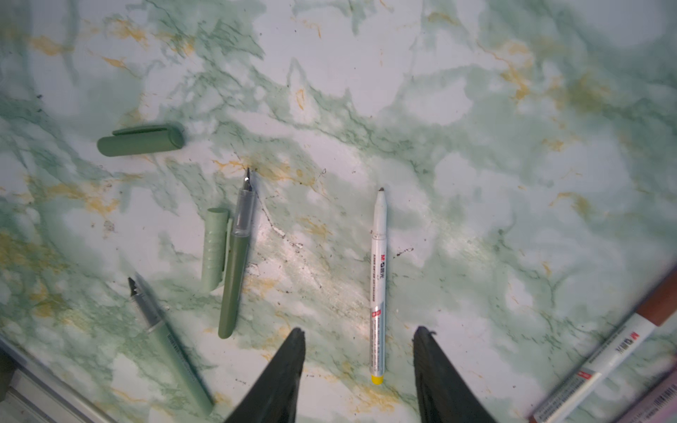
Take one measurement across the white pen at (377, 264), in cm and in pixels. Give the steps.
True size ~ 13.0 cm
Edge pixels: (376, 384), (379, 189)
Size in pixels = sqrt((379 - 376)**2 + (384 - 189)**2) = 195 px
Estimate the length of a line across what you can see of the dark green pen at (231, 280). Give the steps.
True size ~ 11.7 cm
Edge pixels: (222, 338), (249, 176)
Size in pixels = sqrt((249 - 222)**2 + (338 - 176)**2) = 164 px
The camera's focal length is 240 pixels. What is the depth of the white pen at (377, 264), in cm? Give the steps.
Depth = focal length * true size / size in pixels = 240 * 13.0 / 195 = 16.0 cm
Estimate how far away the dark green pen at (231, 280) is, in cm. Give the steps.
Depth = focal length * true size / size in pixels = 240 * 11.7 / 164 = 17.1 cm
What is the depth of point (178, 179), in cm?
17.3
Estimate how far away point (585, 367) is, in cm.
15.5
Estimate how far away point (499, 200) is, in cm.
14.8
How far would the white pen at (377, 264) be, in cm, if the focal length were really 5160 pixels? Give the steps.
Depth = focal length * true size / size in pixels = 5160 * 13.0 / 195 = 344.0 cm
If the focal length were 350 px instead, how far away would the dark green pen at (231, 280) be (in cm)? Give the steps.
Depth = focal length * true size / size in pixels = 350 * 11.7 / 164 = 25.0 cm
